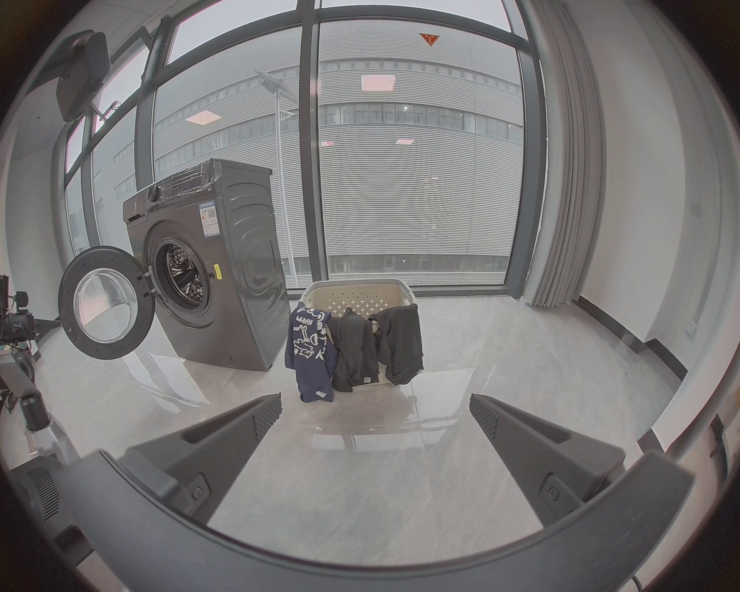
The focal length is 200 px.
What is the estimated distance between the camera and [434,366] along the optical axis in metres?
0.832

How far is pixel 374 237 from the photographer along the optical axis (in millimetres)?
1328

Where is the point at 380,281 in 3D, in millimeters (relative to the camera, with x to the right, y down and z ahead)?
(44, -56, 814)

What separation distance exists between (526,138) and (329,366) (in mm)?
1870

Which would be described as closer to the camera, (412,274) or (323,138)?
(323,138)

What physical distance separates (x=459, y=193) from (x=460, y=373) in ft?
3.681

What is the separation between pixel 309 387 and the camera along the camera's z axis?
0.629 metres

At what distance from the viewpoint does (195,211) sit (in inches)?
18.84

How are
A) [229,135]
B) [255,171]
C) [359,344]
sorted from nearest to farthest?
1. [359,344]
2. [255,171]
3. [229,135]

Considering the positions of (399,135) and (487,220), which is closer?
(399,135)

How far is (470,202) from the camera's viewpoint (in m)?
1.219

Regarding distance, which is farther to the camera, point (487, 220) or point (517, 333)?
point (487, 220)

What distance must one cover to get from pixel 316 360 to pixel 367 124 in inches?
52.14

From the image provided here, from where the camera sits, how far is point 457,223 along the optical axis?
1.287 meters

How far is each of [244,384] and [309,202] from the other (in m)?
0.992

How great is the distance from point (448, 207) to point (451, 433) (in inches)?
50.41

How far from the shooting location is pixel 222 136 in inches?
37.10

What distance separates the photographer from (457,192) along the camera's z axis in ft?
3.908

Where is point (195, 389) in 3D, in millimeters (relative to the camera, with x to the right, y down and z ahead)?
(-777, 418, 663)

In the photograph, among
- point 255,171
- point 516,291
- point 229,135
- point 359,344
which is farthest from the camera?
point 516,291

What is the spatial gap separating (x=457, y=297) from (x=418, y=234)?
0.545 m

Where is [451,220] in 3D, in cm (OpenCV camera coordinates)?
(56.3, -51.8, 127.7)

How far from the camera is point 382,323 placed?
58.6 cm
